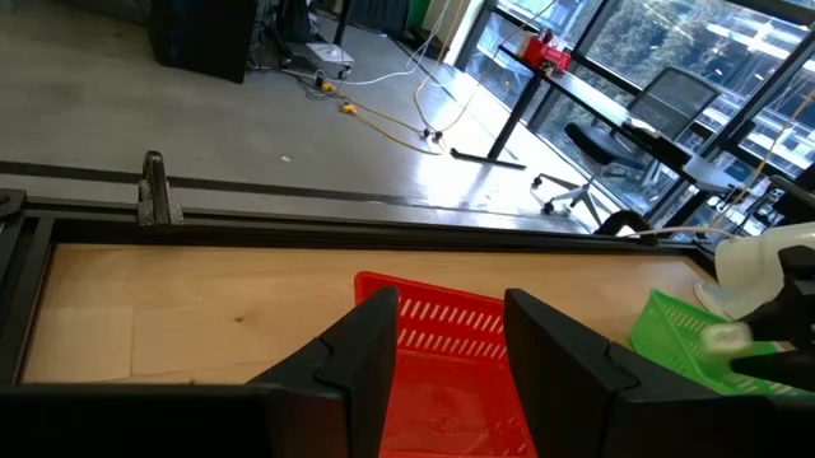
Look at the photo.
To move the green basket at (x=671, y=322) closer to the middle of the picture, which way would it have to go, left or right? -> left
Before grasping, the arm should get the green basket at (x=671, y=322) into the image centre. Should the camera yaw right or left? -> right
